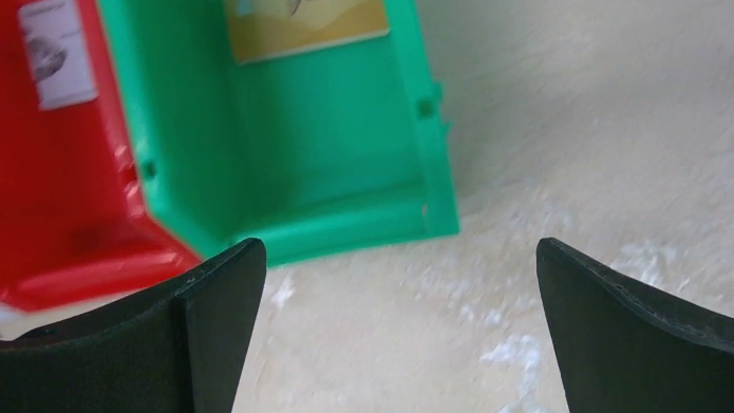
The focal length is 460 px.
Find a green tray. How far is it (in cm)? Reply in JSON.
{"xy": [292, 156], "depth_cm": 25.3}
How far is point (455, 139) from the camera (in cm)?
24.5
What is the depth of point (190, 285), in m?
0.101
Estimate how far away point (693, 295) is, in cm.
23.8
